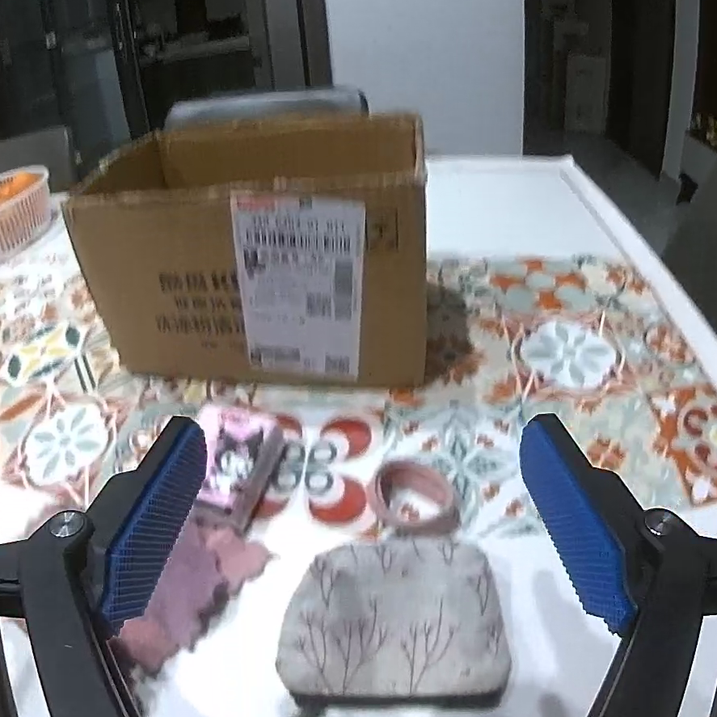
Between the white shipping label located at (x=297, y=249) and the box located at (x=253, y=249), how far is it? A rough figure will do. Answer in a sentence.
It comes to 26 mm.

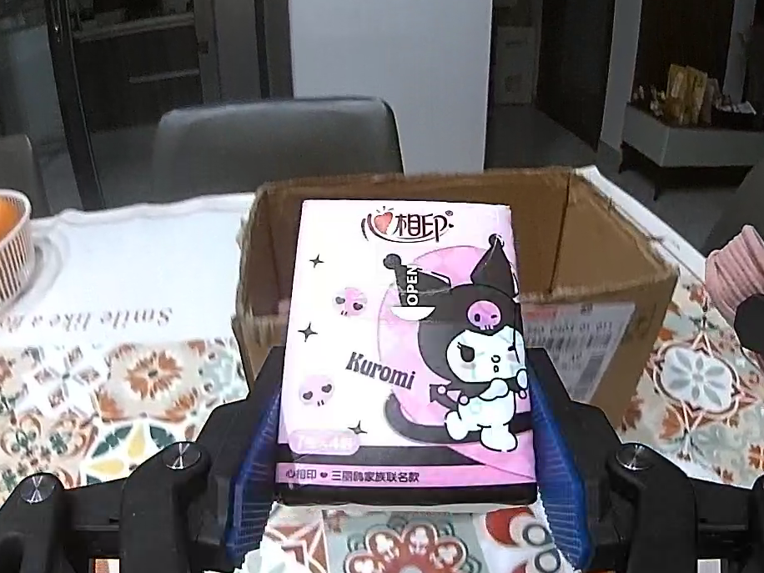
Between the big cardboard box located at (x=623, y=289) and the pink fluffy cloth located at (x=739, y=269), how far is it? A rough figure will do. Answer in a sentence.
It comes to 98 mm.

